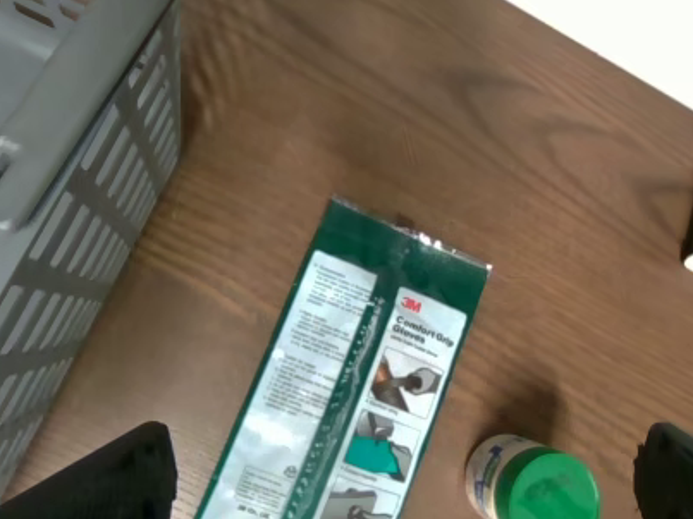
tcp to the grey basket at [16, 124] along the approach axis, how far
Reply in plain English.
Answer:
6.6 cm.
How far forward until the jaws are level with the green packet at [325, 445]? Reply in plain English.
Answer:
22.4 cm from the fingertips.
For the gripper to line up with the grey basket, what vertical move in the tool frame is needed? Reply in plain English.
Answer:
Roughly 4.1 cm up.
Which one, up or down in the camera frame, makes the tool point straight at the small green-lidded jar? Reply in plain English.
Answer:
Should be down.
The gripper needs to line up with the green packet; what side-to-side move does that take? Reply in plain English.
Answer:
From here, 5.5 cm left.
how far ahead along the gripper direction is the small green-lidded jar
Reply in plain English.
Answer:
Still 18.4 cm.
For alignment with the grey basket, would you move the gripper left or right? Reply in plain English.
Answer:
Going by the photo, left.
